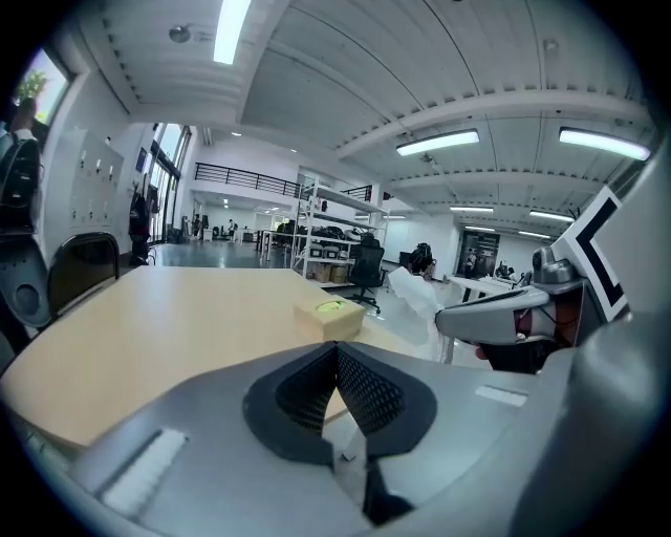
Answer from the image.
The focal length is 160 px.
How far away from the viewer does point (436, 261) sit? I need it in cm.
486.9 centimetres

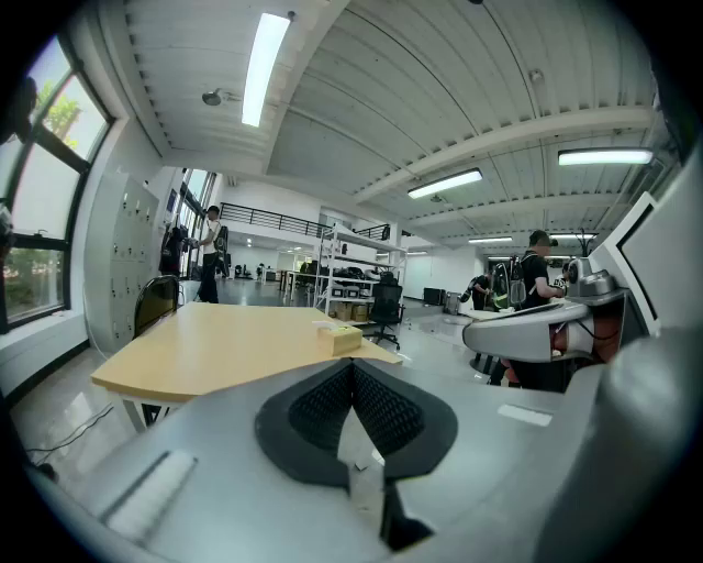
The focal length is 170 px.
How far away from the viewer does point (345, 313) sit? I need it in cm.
300.3 centimetres

